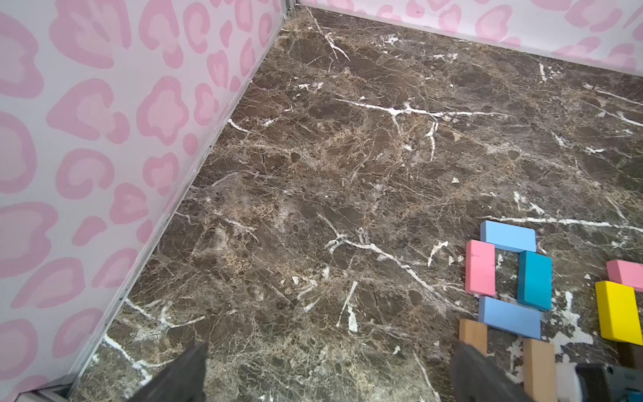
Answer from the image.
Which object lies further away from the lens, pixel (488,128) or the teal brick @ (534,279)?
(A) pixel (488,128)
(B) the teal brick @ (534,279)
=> (A) pixel (488,128)
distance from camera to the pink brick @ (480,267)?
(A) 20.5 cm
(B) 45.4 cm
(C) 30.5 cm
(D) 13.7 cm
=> (C) 30.5 cm
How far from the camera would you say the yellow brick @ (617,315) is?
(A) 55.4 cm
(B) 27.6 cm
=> (B) 27.6 cm
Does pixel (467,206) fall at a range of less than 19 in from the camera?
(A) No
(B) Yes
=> (B) Yes
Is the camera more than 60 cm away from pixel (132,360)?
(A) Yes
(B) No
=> (B) No
